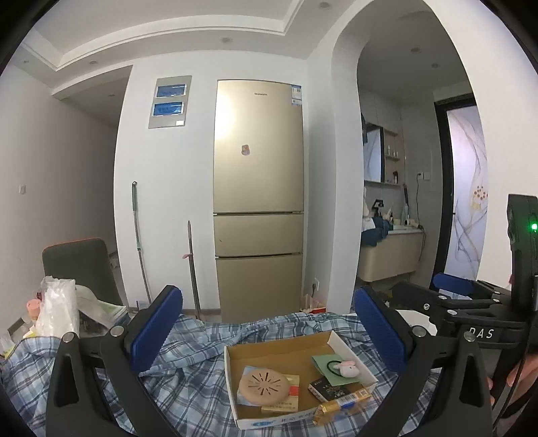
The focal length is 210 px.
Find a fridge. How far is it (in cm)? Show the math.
Location: (258, 181)
Edge pixels: (213, 201), (303, 202)
Size in the image = sqrt((303 - 213)**2 + (202 - 201)**2) = 90 px
True size ~ 51.3 cm
Depth = focal length * true size / size in the image = 210 * 51.3 / 90 = 119.7 cm
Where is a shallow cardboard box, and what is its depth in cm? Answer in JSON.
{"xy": [290, 355], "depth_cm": 38.0}
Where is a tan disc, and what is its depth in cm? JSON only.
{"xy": [262, 387], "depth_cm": 25.5}
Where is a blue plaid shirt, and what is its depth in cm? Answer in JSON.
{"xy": [185, 381], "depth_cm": 27.5}
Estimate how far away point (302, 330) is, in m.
0.455
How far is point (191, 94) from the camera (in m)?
1.392
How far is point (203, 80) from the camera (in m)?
1.391
